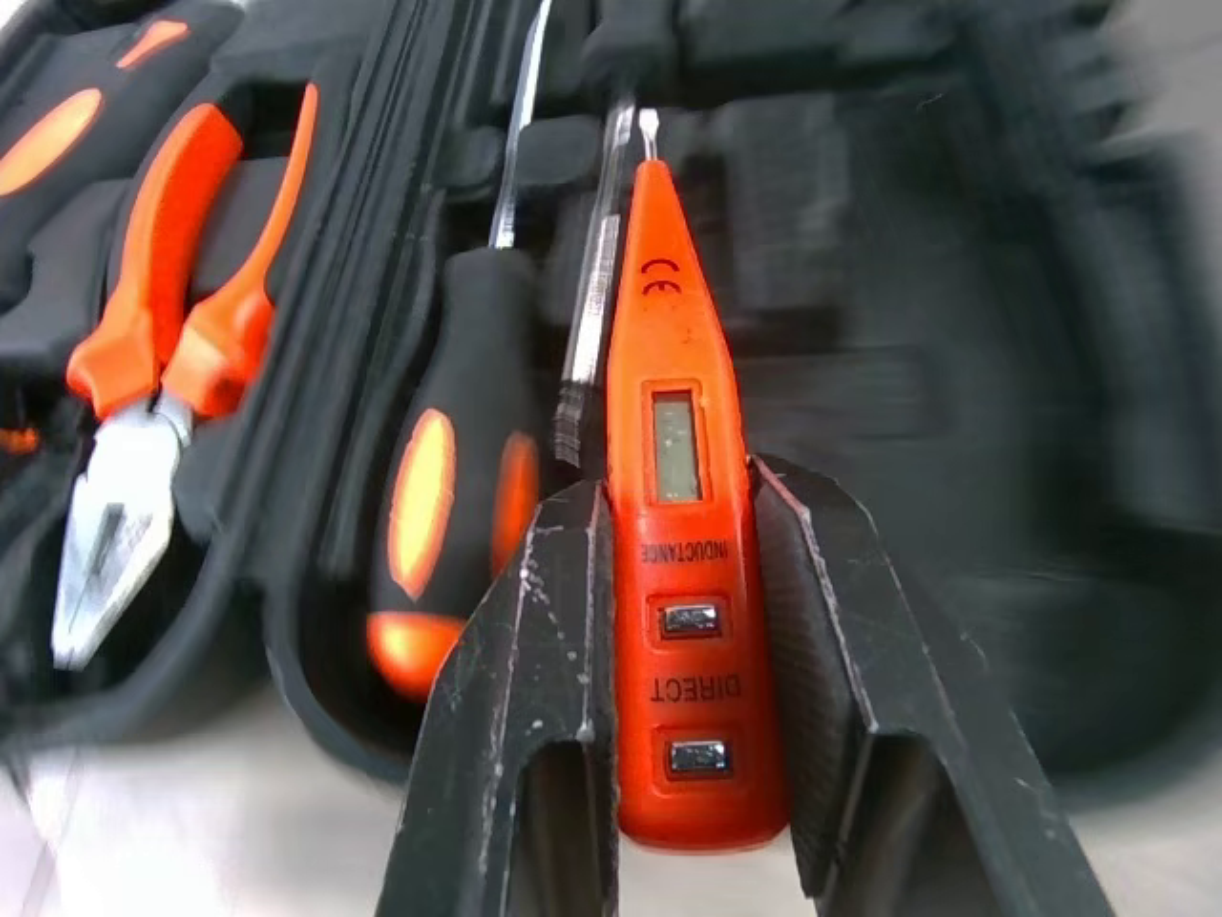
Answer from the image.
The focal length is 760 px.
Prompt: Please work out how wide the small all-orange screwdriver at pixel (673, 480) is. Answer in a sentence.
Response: The span of the small all-orange screwdriver at pixel (673, 480) from edge to edge is 1.7 cm.

